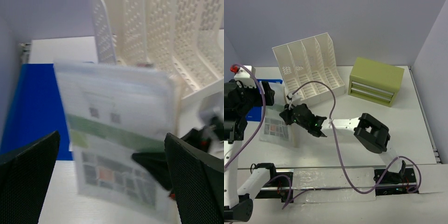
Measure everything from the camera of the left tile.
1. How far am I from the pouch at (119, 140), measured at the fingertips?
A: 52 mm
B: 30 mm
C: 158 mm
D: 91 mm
C
